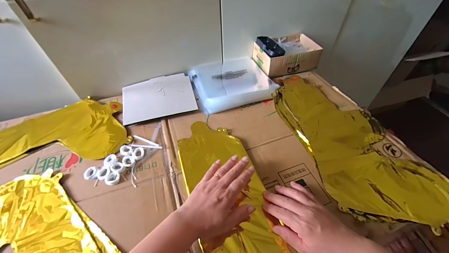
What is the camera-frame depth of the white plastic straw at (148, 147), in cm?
46.3
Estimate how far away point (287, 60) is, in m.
0.625
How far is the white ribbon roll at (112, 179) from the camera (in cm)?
40.9
